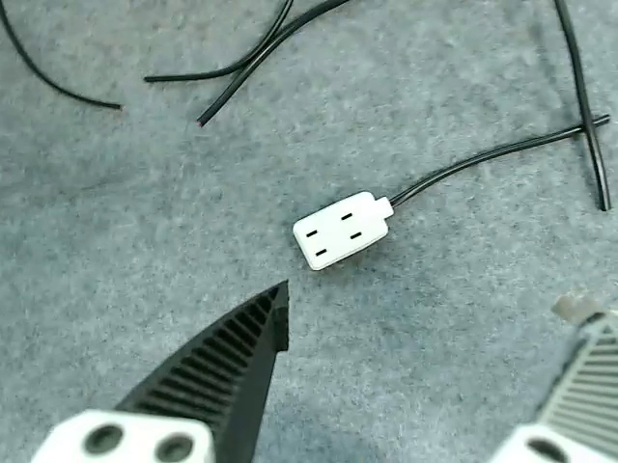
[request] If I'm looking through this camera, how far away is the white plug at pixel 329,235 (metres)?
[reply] 0.245 m
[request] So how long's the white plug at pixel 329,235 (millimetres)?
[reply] 55 mm
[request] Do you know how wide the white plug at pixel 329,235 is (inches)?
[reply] 1.2 in
